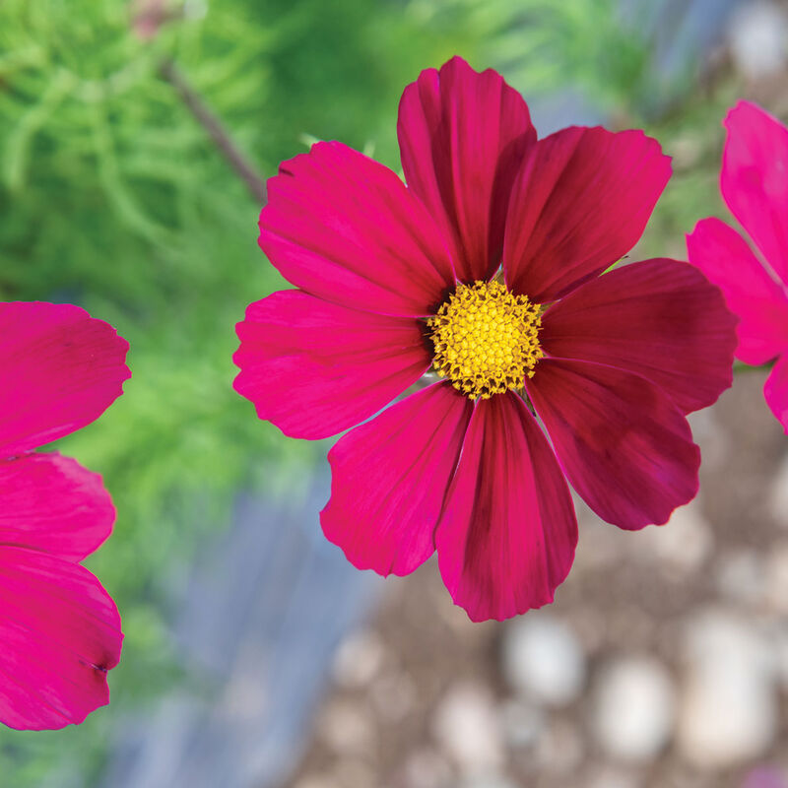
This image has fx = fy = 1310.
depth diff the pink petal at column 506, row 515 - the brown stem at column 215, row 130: -2.0 inches
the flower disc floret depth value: 7.2 inches
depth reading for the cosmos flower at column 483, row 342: 7.3 inches
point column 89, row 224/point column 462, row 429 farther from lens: Point column 89, row 224
